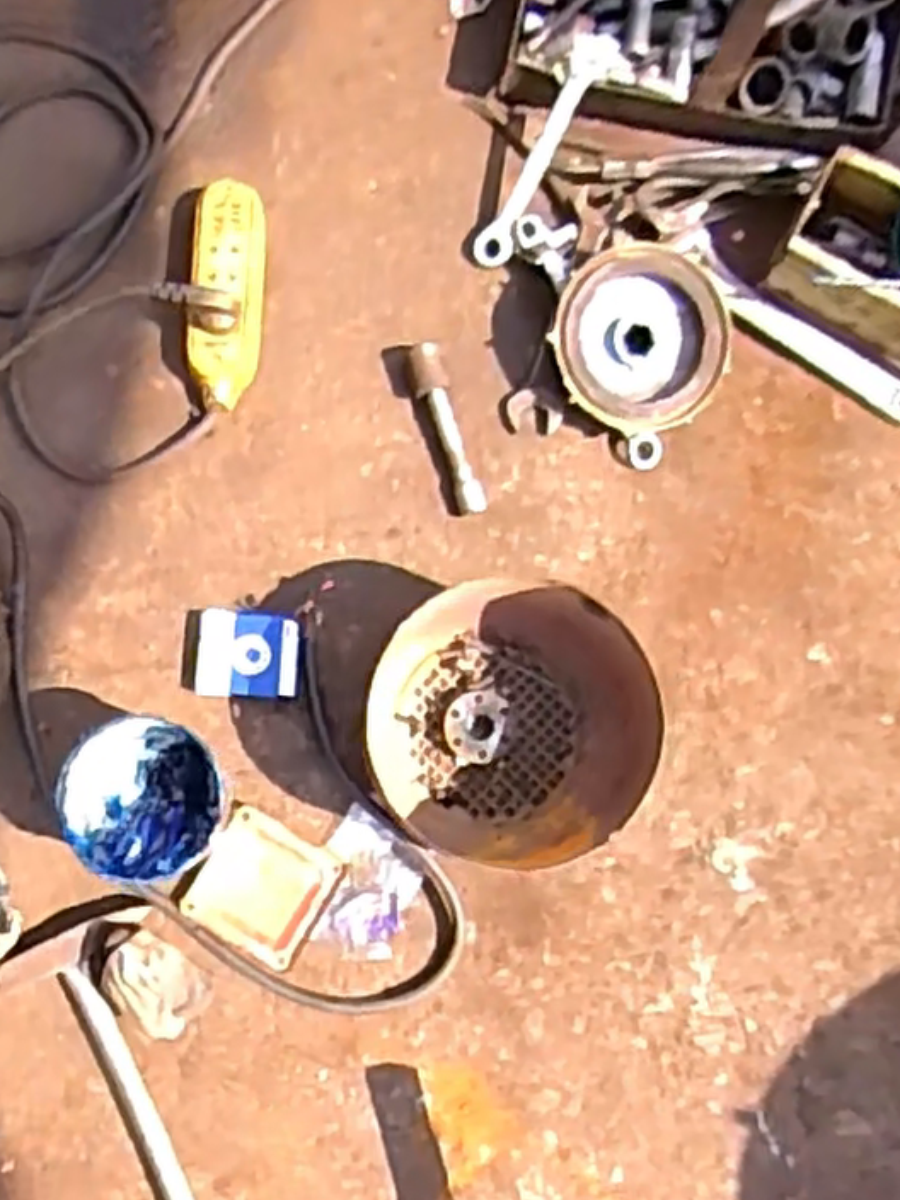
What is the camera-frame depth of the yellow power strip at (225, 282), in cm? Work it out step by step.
Opposite edges: (228, 178), (221, 413)
Actual size across the line of sight ≈ 19.6 cm
Apparent size = √((228 − 221)² + (413 − 178)²) = 235 px
Focal length ≈ 1150 px
Depth = focal length × actual size / apparent size = 1150 × 19.6 / 235 = 95.9 cm
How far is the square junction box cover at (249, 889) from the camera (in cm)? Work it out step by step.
Opposite edges: (289, 829), (222, 948)
Actual size across the line of sight ≈ 10.9 cm
Apparent size = √((289 − 222)² + (948 − 829)²) = 137 px
Depth = focal length × actual size / apparent size = 1150 × 10.9 / 137 = 91.5 cm
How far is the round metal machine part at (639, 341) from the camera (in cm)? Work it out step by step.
Opposite edges: (630, 244), (630, 438)
Actual size across the line of sight ≈ 15.8 cm
Apparent size = 438 − 244 = 194 px
Depth = focal length × actual size / apparent size = 1150 × 15.8 / 194 = 93.7 cm
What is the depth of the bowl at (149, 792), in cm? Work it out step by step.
Opposite edges: (136, 715), (136, 890)
Actual size across the line of sight ≈ 13.4 cm
Apparent size = 890 − 715 = 175 px
Depth = focal length × actual size / apparent size = 1150 × 13.4 / 175 = 88.1 cm
